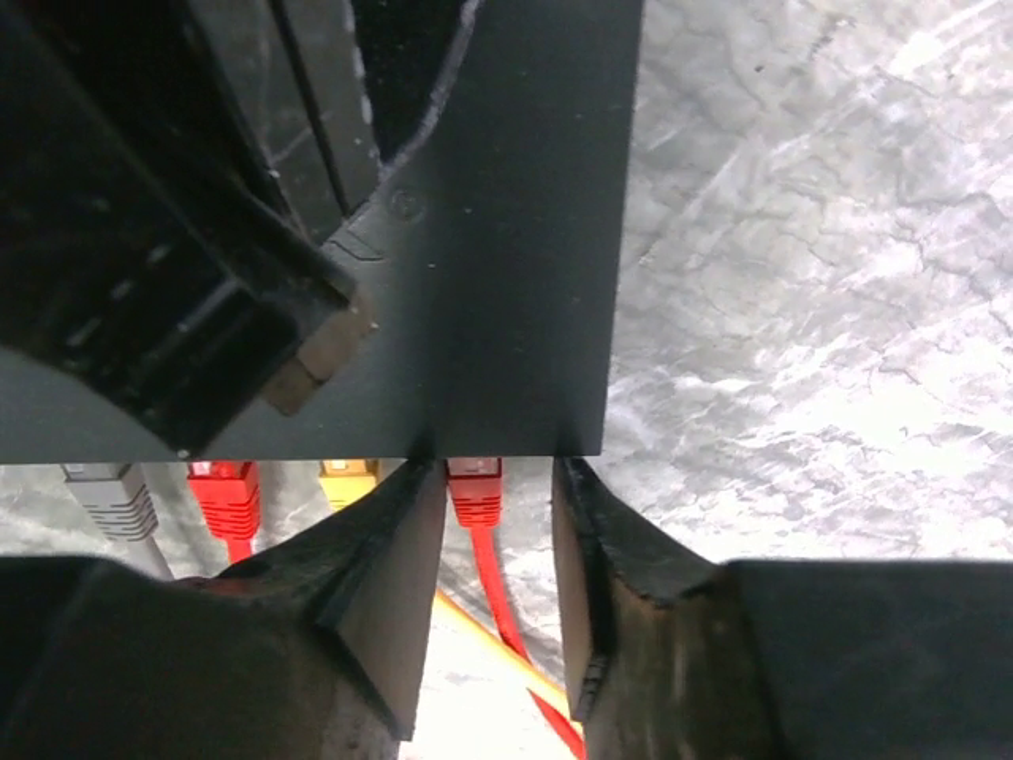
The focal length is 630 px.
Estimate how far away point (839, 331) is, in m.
0.14
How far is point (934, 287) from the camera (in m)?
0.14
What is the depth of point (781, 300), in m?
0.14
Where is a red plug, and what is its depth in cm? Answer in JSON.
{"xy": [227, 486], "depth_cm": 14.3}
